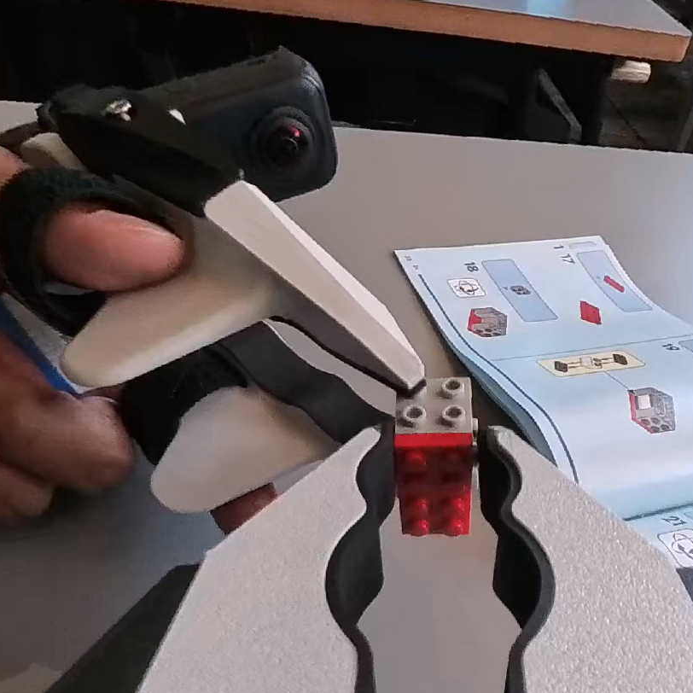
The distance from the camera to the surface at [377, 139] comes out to 48.3 centimeters.
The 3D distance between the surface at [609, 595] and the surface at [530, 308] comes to 27.7 centimeters.
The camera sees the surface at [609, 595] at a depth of 8.2 centimeters.
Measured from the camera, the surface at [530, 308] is 34.7 centimeters away.
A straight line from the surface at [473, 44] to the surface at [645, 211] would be 59.7 centimeters long.
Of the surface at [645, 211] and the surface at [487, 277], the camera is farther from the surface at [645, 211].
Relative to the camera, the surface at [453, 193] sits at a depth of 43.9 centimeters.
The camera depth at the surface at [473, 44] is 97.3 centimeters.
